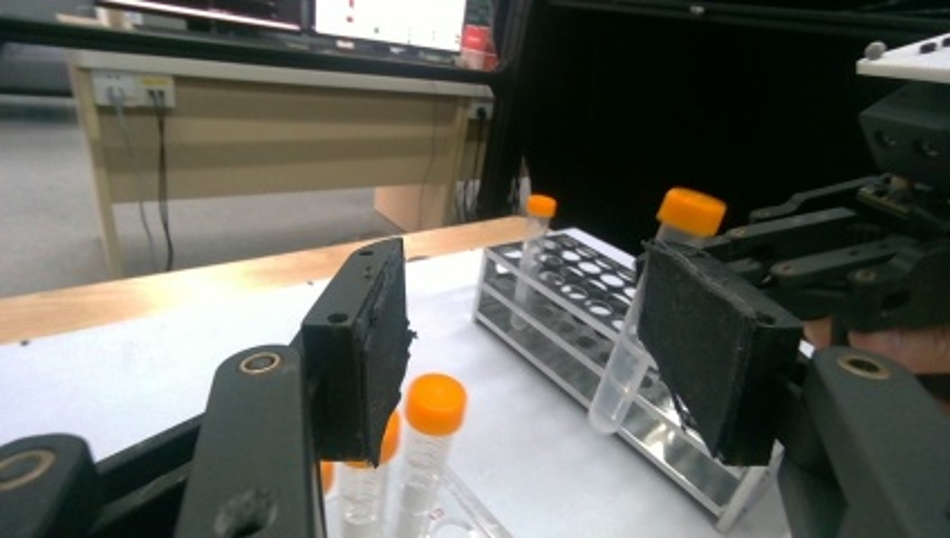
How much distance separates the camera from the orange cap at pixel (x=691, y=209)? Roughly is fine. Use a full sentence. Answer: The orange cap at pixel (x=691, y=209) is at a depth of 17 centimeters.
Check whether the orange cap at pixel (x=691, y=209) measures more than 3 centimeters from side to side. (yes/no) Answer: No.
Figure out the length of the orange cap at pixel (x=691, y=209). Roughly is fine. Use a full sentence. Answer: The longest side of the orange cap at pixel (x=691, y=209) is approximately 2 centimeters.
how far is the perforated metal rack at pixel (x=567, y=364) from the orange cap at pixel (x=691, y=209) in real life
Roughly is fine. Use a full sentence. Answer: The Euclidean distance from the orange cap at pixel (x=691, y=209) to the perforated metal rack at pixel (x=567, y=364) measures 21 centimeters.
